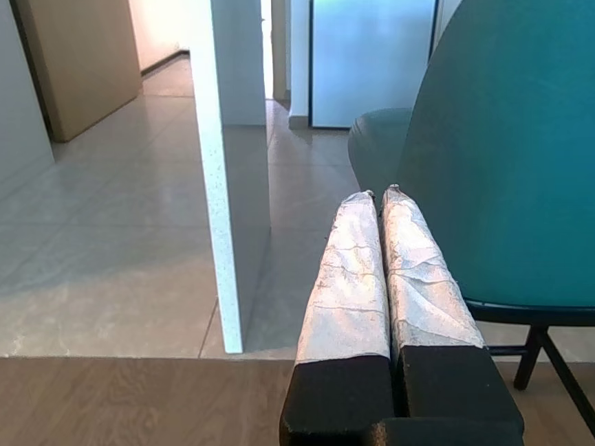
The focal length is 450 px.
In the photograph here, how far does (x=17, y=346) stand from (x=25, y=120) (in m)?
1.201

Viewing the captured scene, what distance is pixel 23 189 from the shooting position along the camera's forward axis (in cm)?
192.5

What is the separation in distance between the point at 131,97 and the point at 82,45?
2.064ft

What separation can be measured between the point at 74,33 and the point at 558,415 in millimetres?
2724

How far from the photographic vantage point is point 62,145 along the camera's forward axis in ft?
7.819

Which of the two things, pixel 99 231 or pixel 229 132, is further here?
pixel 99 231

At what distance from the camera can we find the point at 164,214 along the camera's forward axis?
1718 millimetres

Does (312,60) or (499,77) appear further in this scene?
(312,60)

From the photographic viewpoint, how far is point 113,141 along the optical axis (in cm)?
245.6

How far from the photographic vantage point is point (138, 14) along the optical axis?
11.817ft

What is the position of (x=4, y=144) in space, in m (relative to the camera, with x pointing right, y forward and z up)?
(-1.136, 1.846, 0.305)

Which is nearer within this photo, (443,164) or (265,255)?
(443,164)

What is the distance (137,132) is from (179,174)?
0.696 meters

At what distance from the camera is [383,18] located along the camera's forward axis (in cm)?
226.6

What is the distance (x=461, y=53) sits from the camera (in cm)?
27.2

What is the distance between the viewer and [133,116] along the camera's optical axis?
2.851 meters

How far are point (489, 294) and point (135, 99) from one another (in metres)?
3.275

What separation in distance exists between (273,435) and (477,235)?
0.723 metres

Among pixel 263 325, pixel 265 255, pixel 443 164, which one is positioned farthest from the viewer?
pixel 265 255

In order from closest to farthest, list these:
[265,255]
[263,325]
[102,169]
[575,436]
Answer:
1. [575,436]
2. [263,325]
3. [265,255]
4. [102,169]

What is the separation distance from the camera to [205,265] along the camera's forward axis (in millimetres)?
1412

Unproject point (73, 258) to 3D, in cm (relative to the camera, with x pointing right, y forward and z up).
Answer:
(-69.6, 146.0, -11.0)

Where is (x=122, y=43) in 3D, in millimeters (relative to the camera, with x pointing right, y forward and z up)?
(-1133, 3030, 1167)
